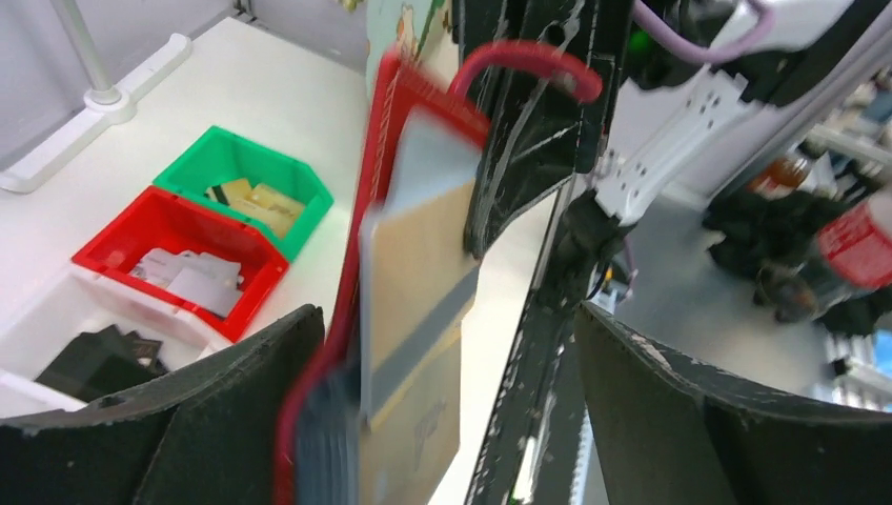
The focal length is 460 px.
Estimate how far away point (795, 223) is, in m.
0.777
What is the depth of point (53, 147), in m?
0.600
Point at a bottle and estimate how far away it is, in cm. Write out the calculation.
Position in the image: (844, 270)
Opposite edges: (816, 234), (856, 296)
Size in the image = √((856 - 816)² + (296 - 234)²) = 74 px
Actual size ≈ 10.4 cm
Distance = focal length × actual size / size in the image = 460 × 10.4 / 74 = 64.6 cm
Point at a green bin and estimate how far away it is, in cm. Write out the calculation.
Position in the image: (224, 158)
Opposite edges: (187, 150), (317, 224)
Size in the image = √((317 - 187)² + (224 - 150)²) = 150 px
Actual size ≈ 18.4 cm
Distance = focal length × actual size / size in the image = 460 × 18.4 / 150 = 56.4 cm
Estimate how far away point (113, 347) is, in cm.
48.6
